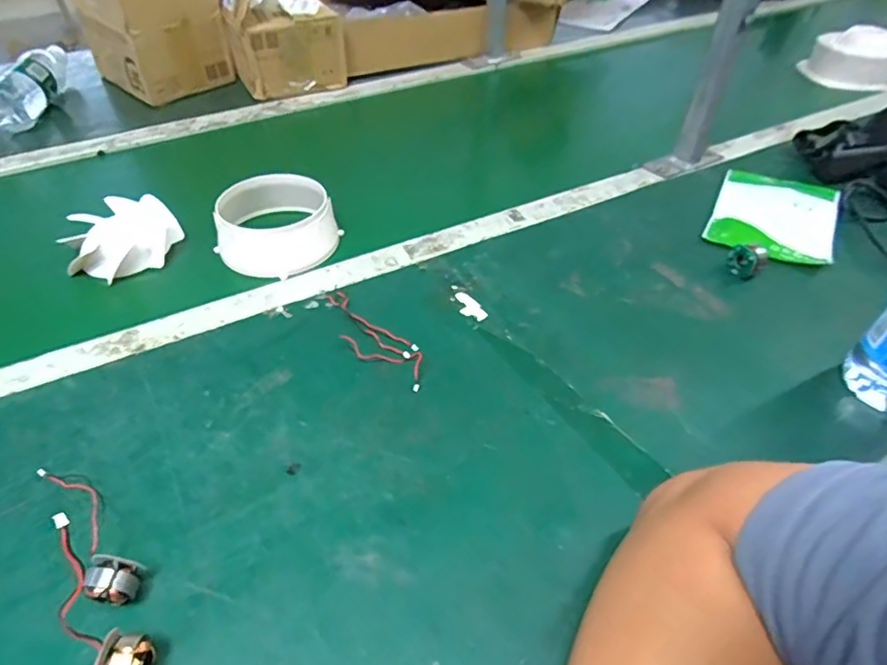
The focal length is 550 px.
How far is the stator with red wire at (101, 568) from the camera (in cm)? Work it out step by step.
Edges: (38, 469), (136, 600)
Physical span ≈ 10.3 cm
Apparent span = √((136 - 38)² + (600 - 469)²) = 164 px
Depth = focal length × physical span / apparent span = 550 × 10.3 / 164 = 34.5 cm
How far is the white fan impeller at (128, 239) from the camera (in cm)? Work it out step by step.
Edges: (67, 272), (185, 234)
Physical span ≈ 12.8 cm
Apparent span = √((185 - 67)² + (272 - 234)²) = 124 px
Depth = focal length × physical span / apparent span = 550 × 12.8 / 124 = 56.8 cm
